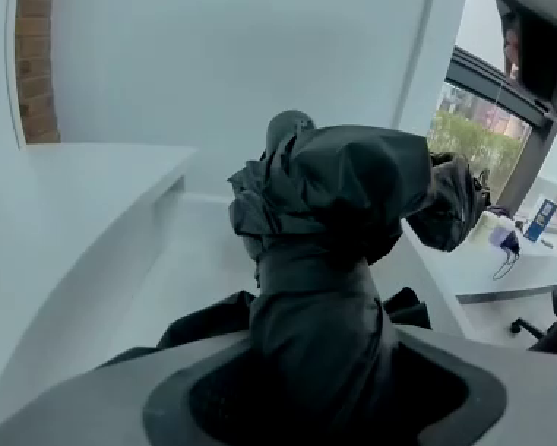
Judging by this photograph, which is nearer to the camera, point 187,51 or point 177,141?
point 187,51

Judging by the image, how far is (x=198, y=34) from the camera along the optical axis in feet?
1.414

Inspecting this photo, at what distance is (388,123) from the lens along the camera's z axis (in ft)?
1.688

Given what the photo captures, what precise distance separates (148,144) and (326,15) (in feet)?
1.887

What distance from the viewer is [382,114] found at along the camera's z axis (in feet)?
1.651

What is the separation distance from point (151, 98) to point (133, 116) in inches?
3.09

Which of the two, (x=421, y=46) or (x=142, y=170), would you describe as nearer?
(x=142, y=170)

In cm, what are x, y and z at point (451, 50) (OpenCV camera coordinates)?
(41.9, -45.3, 36.9)

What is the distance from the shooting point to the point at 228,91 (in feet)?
1.665

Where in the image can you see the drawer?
(72, 228)

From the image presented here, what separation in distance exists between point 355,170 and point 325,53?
52.8cm

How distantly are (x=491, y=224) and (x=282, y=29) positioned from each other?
1.083 meters

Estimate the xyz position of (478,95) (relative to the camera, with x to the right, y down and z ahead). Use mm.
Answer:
(834, -564, 629)

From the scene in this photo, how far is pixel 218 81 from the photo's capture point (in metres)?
0.495

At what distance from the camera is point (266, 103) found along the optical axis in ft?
1.700

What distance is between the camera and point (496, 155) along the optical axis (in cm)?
83.7

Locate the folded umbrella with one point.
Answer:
[339,176]

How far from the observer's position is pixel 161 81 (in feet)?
1.634

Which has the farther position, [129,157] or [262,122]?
[262,122]
